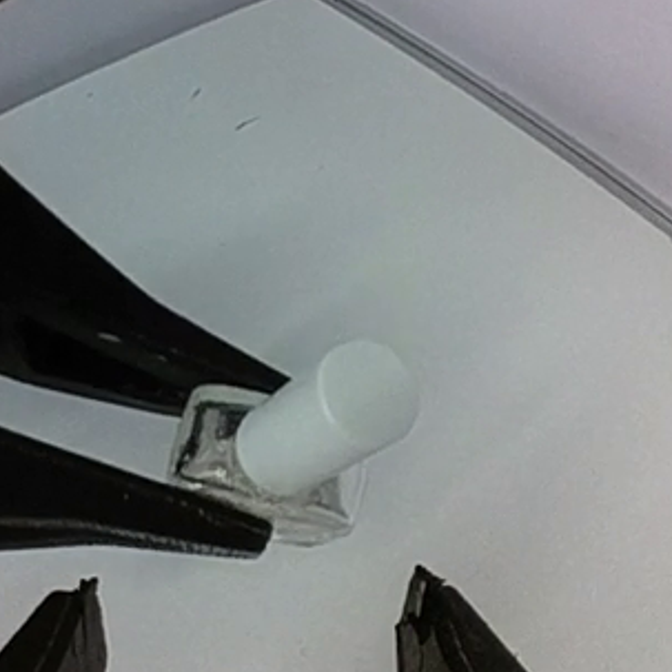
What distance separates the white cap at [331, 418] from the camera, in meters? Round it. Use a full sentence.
In camera coordinates, the white cap at [331, 418] has a depth of 0.10 meters.
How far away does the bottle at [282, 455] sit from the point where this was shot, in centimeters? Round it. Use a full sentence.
The depth of the bottle at [282, 455] is 11 centimeters.
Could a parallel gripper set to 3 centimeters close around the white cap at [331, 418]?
Yep.
